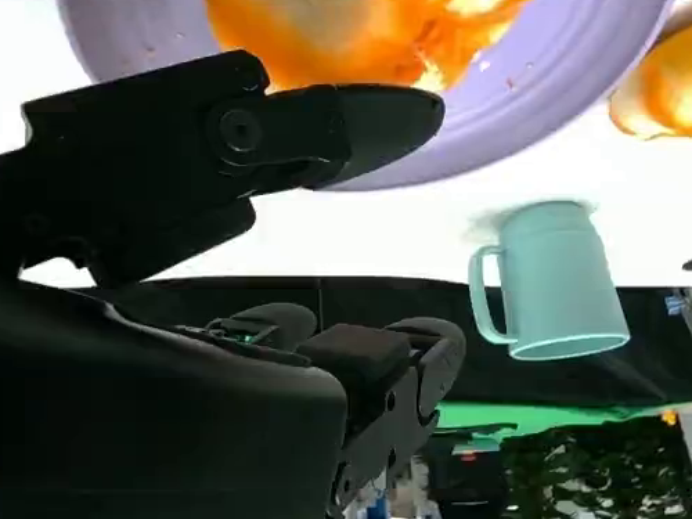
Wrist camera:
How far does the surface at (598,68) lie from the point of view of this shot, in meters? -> 0.208 meters
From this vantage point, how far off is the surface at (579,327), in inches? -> 13.1 inches
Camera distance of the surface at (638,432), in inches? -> 134.5 inches
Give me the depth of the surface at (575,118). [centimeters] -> 22.6 centimeters
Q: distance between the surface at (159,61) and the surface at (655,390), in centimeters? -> 93.7 centimeters
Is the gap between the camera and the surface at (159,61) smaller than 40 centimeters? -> Yes
